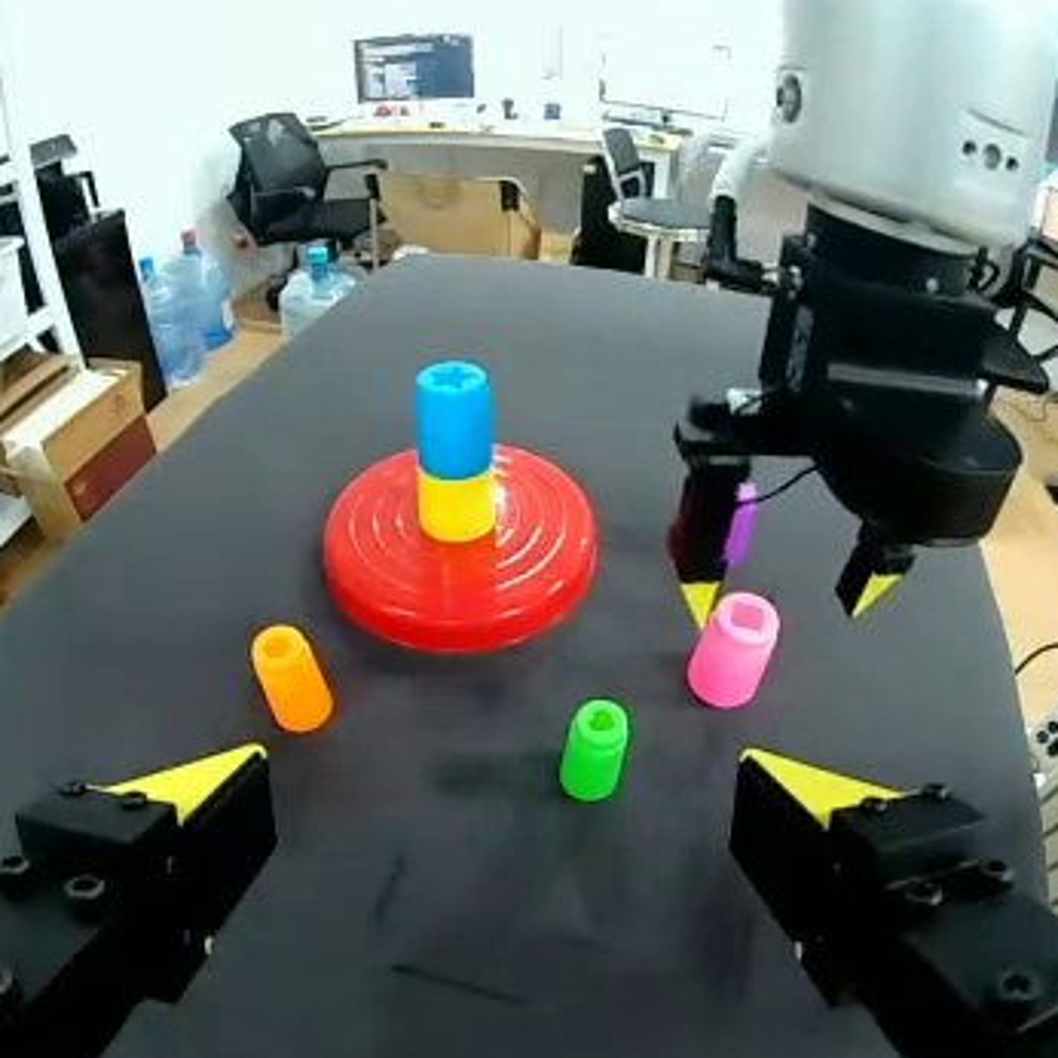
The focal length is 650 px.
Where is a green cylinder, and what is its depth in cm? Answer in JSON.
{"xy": [597, 735], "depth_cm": 26.5}
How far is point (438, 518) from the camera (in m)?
0.39
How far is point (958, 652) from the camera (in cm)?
35.4
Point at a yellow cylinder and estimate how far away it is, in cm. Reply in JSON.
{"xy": [457, 506], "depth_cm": 37.7}
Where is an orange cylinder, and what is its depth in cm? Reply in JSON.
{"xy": [279, 652], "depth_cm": 29.8}
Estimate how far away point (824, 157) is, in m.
0.14
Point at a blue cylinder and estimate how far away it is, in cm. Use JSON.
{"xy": [457, 392], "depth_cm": 33.1}
